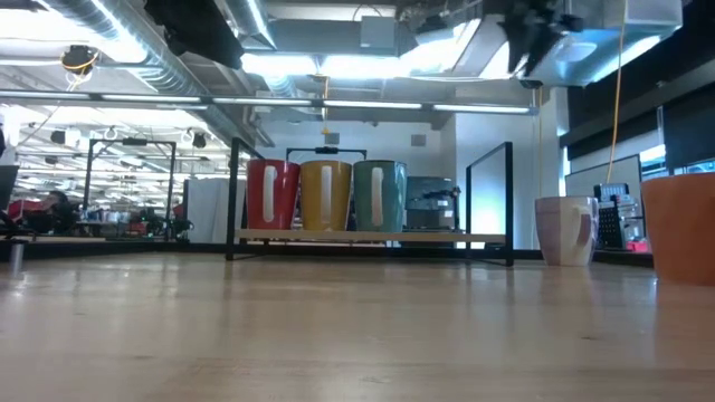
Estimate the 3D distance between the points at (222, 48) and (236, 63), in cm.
3.6
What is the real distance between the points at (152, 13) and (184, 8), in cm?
5.6
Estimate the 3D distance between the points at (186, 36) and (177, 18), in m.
0.06
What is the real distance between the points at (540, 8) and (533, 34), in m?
0.05
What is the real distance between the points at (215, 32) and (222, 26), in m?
0.01
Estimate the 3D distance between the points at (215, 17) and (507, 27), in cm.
41.7
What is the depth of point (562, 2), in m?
0.52
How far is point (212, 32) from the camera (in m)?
0.37
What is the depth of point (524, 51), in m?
0.54
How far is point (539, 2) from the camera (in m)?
0.52
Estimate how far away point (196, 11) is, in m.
0.36
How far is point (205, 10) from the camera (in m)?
0.36
